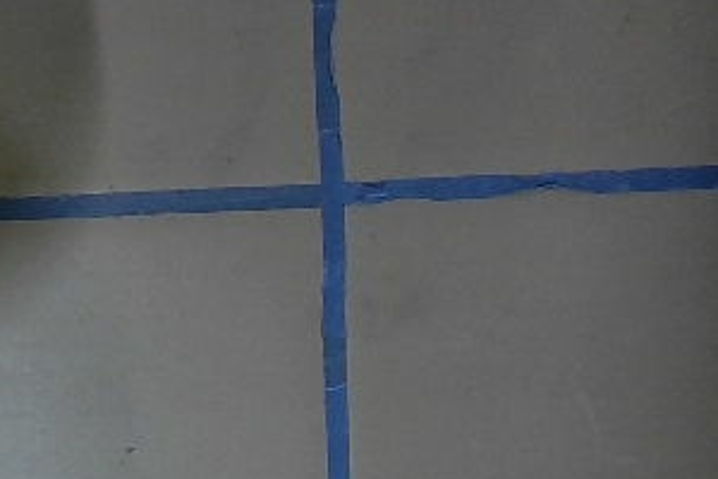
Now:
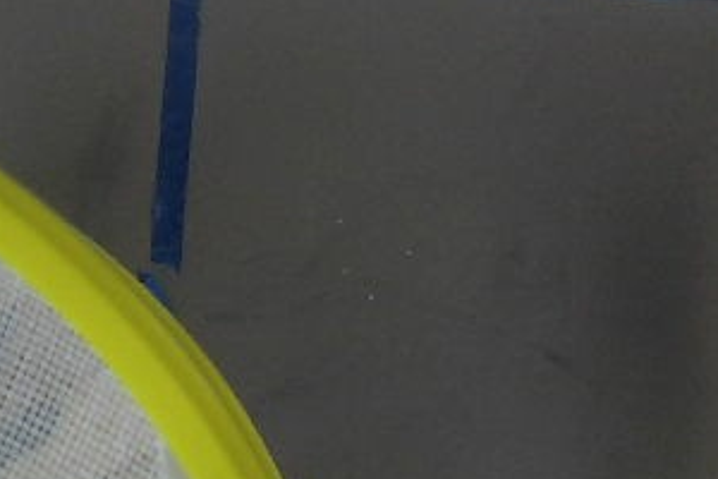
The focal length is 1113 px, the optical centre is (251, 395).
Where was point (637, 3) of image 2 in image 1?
out of view
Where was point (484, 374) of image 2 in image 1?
out of view
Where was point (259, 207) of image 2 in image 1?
out of view
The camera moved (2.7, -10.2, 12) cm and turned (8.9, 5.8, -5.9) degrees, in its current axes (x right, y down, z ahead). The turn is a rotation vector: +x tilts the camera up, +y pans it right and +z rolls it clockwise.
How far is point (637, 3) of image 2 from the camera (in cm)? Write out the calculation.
Same point in image 1: out of view, so can't triangulate
Estimated depth ≈ 35.7 cm
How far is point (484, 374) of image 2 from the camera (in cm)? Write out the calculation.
Same point in image 1: out of view, so can't triangulate
Estimated depth ≈ 36.2 cm
